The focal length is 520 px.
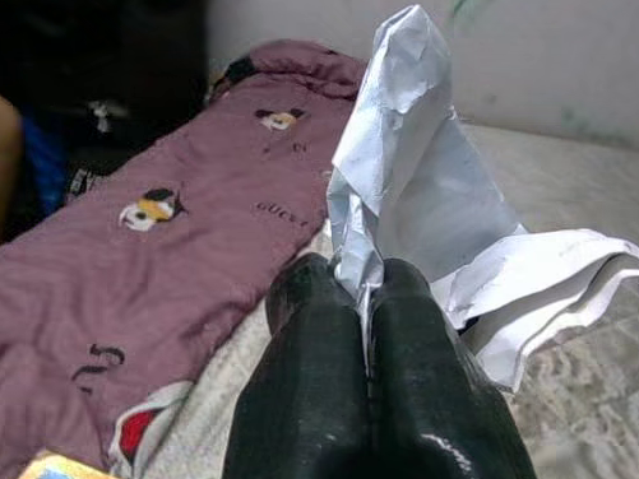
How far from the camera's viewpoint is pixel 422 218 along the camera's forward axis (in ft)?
0.434

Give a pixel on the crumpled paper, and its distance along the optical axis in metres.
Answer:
(426, 210), 0.132 metres

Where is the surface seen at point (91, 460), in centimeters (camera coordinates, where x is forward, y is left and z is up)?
(47.0, 21.3, -20.6)

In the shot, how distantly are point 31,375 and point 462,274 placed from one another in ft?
1.719

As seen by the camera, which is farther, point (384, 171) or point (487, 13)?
point (487, 13)

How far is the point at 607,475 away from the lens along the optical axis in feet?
1.681

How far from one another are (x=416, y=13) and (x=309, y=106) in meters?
1.185

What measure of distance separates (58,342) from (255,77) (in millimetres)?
958

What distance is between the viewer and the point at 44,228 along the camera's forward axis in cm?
80.7

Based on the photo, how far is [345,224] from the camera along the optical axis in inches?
3.65

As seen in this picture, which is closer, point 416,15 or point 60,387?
point 416,15

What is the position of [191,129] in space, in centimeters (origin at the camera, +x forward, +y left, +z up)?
(111.5, 27.5, 23.5)

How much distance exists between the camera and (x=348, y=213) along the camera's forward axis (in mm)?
94

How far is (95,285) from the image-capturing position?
68.1 cm

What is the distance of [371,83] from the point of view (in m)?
0.100

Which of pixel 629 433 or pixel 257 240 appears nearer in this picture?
pixel 629 433

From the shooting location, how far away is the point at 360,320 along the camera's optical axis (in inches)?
3.01

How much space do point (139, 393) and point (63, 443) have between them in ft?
0.278
